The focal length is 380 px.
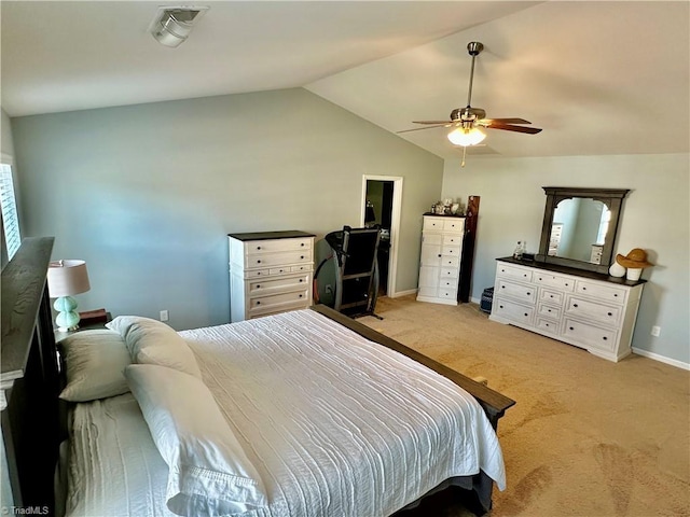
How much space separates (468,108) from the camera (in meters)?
2.81

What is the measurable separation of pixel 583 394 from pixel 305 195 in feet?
11.9

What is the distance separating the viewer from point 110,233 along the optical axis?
3586mm

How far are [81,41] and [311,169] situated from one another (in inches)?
135

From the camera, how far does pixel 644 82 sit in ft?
9.33

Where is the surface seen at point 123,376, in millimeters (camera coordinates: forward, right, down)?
(1790, -1054, 562)

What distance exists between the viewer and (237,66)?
8.73 ft

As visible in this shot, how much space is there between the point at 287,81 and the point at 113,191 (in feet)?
6.60

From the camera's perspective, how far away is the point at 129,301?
3.80m

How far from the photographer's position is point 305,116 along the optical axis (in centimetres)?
462

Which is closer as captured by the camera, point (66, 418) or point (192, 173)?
point (66, 418)

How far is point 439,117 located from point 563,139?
1.39m

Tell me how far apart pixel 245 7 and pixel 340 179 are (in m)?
3.58

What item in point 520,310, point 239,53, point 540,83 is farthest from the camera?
point 520,310

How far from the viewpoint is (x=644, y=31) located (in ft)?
7.68

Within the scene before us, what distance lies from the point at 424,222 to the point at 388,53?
2.87m

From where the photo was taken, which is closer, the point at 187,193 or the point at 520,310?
the point at 187,193

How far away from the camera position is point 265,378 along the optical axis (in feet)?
6.80

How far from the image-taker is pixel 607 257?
14.4ft

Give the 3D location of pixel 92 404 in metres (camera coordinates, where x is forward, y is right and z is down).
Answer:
(1.71, -1.15, 0.66)

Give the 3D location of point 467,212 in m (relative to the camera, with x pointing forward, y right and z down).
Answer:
(5.71, 1.86, -0.69)

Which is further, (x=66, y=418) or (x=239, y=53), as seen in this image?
(x=239, y=53)

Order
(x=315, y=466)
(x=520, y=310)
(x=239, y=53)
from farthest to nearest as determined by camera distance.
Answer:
(x=520, y=310), (x=239, y=53), (x=315, y=466)
